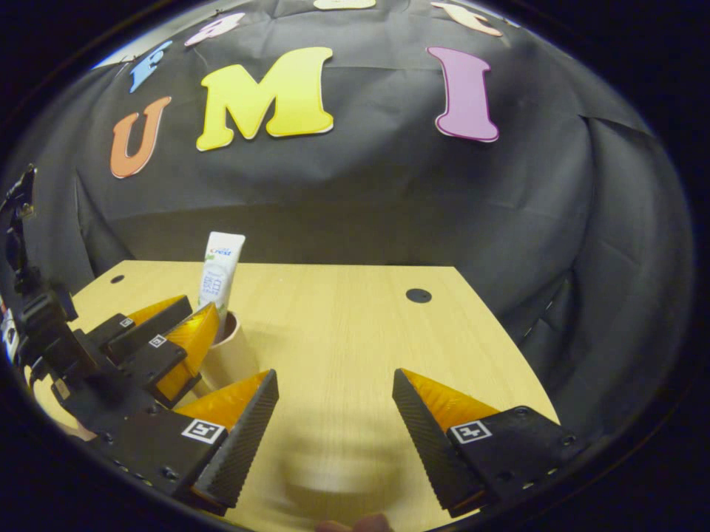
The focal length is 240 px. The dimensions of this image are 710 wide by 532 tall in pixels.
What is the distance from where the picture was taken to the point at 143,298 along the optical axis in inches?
14.50

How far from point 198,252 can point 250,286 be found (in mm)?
252

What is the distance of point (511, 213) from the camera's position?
1.661 ft

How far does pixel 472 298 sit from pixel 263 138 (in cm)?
57.8

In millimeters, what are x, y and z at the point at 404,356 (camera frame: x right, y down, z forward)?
(68, 135, 301)

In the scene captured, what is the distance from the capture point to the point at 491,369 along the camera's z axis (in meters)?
0.269

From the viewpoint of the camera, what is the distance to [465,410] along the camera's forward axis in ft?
0.280

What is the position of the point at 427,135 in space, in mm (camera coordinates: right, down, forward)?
(156, -310, 427)

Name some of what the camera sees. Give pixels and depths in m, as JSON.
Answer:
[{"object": "counter", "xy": [337, 333], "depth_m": 0.342}]

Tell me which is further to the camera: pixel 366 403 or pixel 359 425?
pixel 366 403

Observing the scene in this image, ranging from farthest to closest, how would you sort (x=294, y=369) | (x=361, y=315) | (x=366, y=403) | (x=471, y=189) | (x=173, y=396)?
(x=471, y=189) → (x=361, y=315) → (x=294, y=369) → (x=366, y=403) → (x=173, y=396)

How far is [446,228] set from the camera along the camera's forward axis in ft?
1.755

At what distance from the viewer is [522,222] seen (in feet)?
1.690

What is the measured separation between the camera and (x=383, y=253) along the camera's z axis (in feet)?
1.866

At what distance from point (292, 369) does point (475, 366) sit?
244 mm

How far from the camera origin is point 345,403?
0.738ft

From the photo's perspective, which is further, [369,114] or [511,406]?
[369,114]

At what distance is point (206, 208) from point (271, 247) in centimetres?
20.4
